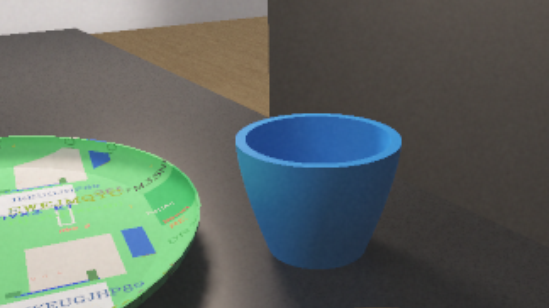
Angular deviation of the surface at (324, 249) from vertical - 19 degrees
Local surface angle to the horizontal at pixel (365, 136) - 83 degrees
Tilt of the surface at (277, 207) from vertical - 14 degrees
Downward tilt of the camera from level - 20 degrees
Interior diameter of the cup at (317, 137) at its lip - 2.6 inches
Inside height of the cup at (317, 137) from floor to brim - 2.1 inches
